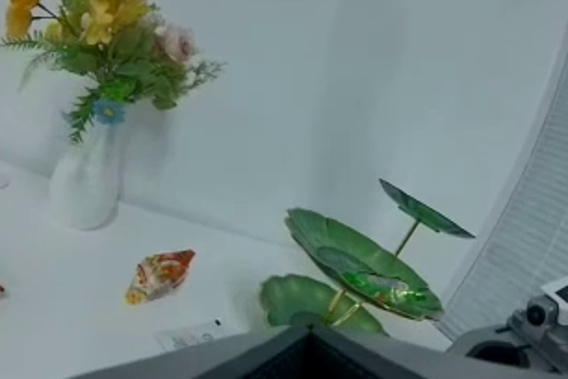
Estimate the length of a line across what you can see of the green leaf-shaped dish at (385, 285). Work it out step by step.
Physical span ≈ 19.0 cm
Edges: (288, 216), (437, 316)
Span in the image = √((437 - 288)² + (316 - 216)²) = 179 px
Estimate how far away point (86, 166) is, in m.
0.32
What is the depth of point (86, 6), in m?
0.22
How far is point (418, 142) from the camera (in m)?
0.66
